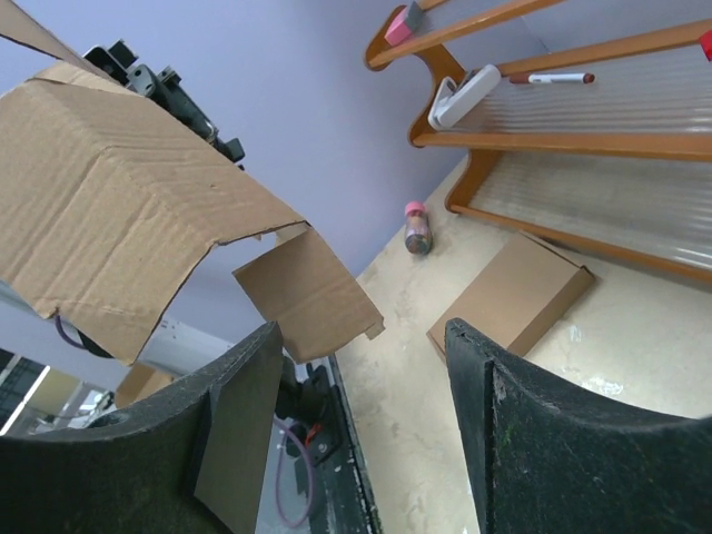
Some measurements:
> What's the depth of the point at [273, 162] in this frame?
approx. 85.7 centimetres
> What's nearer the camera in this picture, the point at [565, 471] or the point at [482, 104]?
the point at [565, 471]
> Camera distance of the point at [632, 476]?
approx. 4.7 centimetres
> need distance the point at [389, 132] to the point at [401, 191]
approx. 12.6 centimetres
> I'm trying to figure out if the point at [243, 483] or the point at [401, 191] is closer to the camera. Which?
the point at [243, 483]
